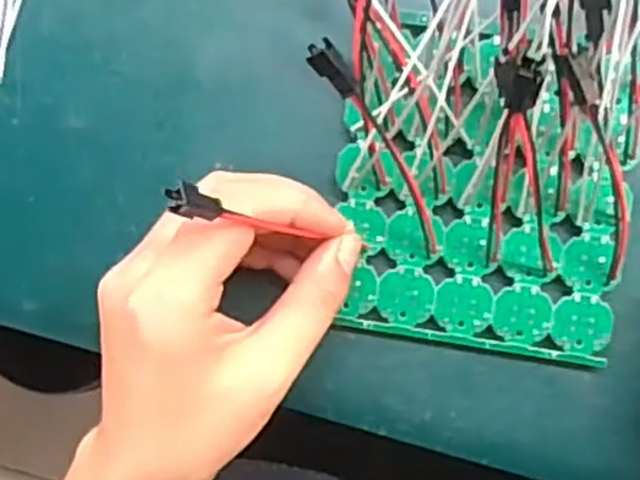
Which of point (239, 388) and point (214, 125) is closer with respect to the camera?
point (239, 388)

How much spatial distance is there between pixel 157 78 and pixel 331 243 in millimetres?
102

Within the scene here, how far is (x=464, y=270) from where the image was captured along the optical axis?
0.296m

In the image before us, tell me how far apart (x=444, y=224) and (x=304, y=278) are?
61 mm

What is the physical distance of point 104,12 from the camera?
0.317 meters

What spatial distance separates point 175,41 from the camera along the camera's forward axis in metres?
0.314

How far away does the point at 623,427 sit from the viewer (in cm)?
29.9

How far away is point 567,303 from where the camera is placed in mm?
293

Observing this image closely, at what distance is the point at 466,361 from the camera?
30.5 cm

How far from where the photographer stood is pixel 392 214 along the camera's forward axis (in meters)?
0.300

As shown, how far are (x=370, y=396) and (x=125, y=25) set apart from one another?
0.175 meters

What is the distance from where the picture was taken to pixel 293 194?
0.254 metres

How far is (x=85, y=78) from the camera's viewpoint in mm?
319

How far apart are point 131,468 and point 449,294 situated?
13.0 centimetres

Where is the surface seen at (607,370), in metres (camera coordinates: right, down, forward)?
(0.109, 0.050, 0.300)

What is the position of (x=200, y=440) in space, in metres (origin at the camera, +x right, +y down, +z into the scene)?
(-0.040, 0.066, 0.260)

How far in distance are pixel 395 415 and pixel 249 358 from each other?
0.254 feet

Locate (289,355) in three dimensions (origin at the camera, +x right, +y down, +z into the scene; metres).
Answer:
(-0.010, 0.039, 0.267)

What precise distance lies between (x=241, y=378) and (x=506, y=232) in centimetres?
11.3

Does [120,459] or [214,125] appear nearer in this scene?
[120,459]

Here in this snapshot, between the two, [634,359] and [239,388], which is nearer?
[239,388]
